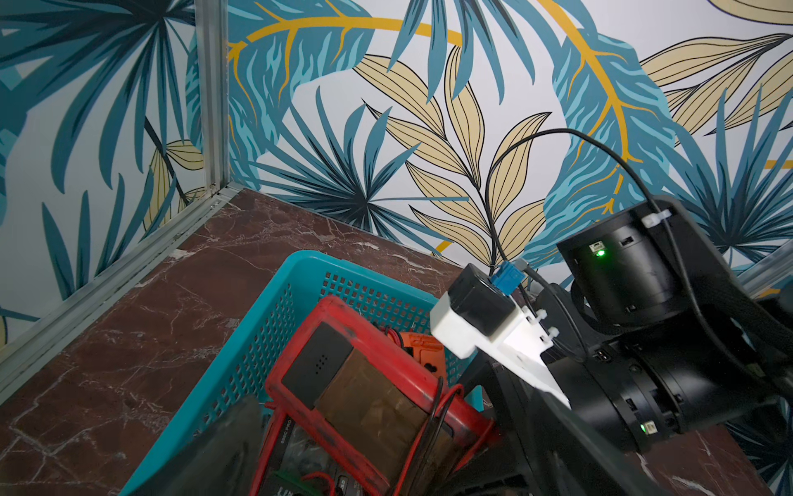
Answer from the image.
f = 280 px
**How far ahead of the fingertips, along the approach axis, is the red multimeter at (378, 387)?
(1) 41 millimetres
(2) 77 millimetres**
2

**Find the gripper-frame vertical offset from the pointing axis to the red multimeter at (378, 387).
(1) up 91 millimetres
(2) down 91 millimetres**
2

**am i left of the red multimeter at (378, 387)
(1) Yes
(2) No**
2

